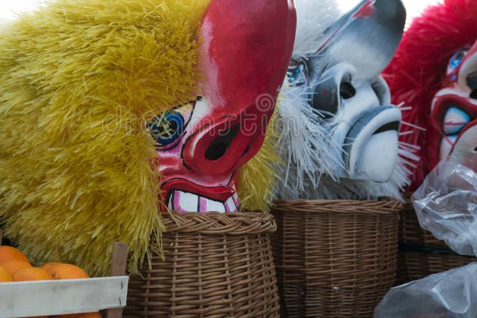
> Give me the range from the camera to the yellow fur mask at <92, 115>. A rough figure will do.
About 148 cm
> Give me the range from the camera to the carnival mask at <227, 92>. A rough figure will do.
About 154 cm
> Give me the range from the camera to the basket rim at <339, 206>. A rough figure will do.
About 186 cm
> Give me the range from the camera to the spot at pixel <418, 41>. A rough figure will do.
About 217 cm
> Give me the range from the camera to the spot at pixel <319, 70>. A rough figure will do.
About 191 cm
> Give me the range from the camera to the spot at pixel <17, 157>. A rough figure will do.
About 153 cm
